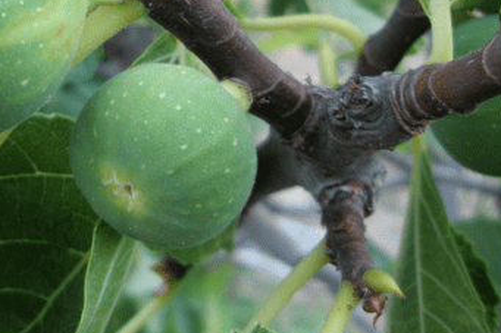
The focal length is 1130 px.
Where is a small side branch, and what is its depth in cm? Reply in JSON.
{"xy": [351, 239], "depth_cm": 26.3}
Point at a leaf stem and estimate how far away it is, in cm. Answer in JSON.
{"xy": [309, 24], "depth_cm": 29.5}
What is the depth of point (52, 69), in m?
0.214
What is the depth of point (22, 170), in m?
0.261
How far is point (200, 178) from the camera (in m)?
0.223
